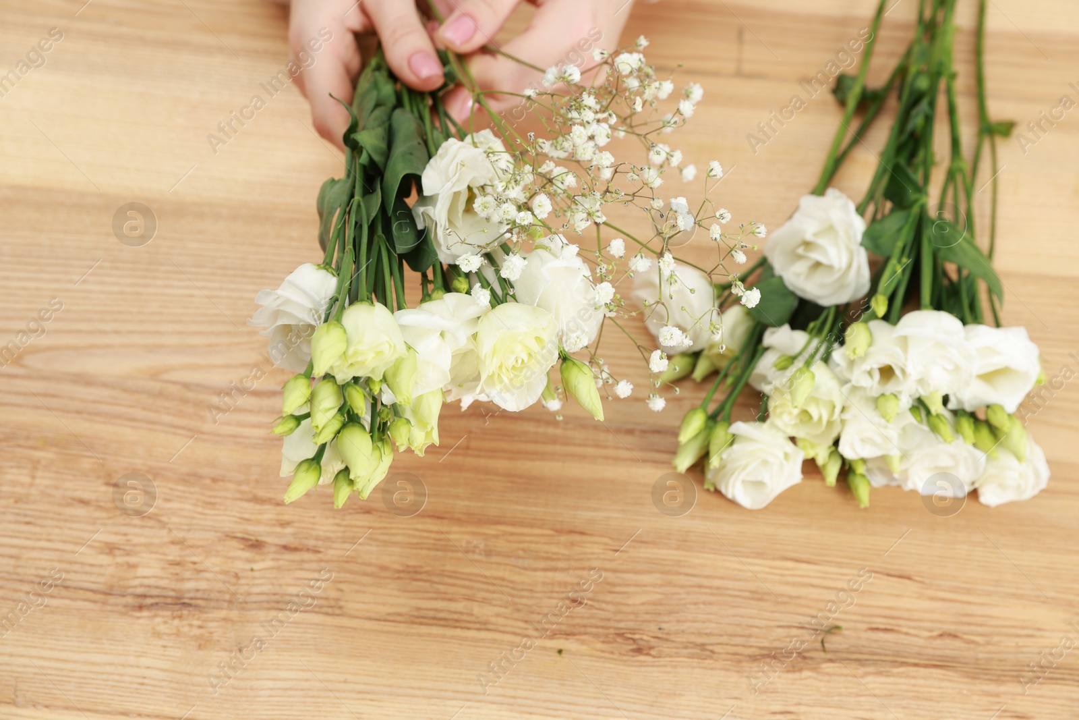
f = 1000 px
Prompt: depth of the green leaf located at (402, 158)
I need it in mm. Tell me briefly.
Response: Maybe 498 mm.

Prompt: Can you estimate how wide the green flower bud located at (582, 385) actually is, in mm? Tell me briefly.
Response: Just about 14 mm.

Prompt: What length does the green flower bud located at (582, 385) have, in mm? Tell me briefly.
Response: Roughly 32 mm.

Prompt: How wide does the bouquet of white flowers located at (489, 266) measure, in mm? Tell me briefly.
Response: 249 mm wide.

